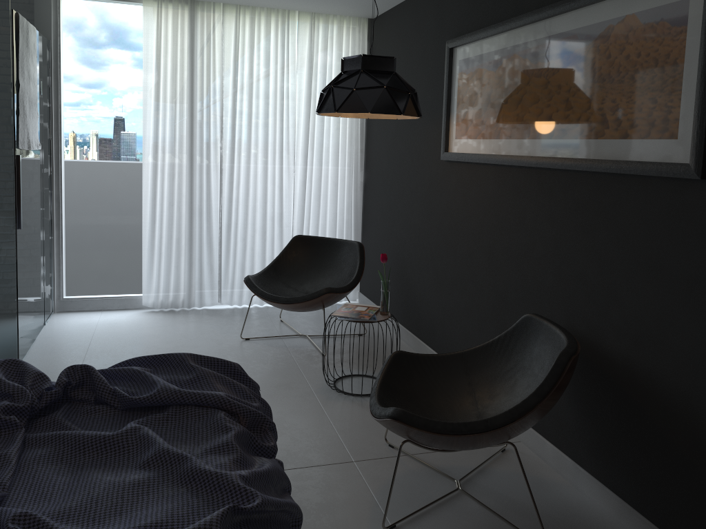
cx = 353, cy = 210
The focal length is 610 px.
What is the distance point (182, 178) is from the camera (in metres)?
4.92

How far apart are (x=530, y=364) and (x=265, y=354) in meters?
2.00

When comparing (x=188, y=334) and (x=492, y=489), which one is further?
(x=188, y=334)

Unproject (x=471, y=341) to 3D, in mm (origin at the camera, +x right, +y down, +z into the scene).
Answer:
(674, 748, 3470)

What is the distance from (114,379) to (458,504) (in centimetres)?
141

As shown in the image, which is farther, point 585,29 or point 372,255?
point 372,255

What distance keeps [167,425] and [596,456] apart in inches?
67.0

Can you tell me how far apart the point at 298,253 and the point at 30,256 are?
6.06 feet

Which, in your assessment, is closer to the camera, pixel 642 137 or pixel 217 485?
pixel 217 485

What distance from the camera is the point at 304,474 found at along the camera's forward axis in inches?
102

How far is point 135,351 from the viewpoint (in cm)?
400

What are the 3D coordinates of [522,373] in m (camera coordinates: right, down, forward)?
(0.73, 0.70, 2.61)

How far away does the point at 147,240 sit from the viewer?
4918 mm

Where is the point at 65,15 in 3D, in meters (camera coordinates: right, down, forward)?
(-2.20, -1.49, 4.66)

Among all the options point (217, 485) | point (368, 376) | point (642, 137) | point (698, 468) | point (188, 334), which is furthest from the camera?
point (188, 334)

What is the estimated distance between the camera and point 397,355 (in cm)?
280

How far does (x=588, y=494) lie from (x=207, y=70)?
3.90 m

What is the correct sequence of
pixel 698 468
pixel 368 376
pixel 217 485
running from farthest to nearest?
pixel 368 376 → pixel 698 468 → pixel 217 485

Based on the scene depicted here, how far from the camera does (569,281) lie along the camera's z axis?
263 centimetres

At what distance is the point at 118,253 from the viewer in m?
4.96

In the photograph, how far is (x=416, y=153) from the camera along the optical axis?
13.9ft

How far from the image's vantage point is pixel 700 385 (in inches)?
78.0

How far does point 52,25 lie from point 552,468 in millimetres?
4452
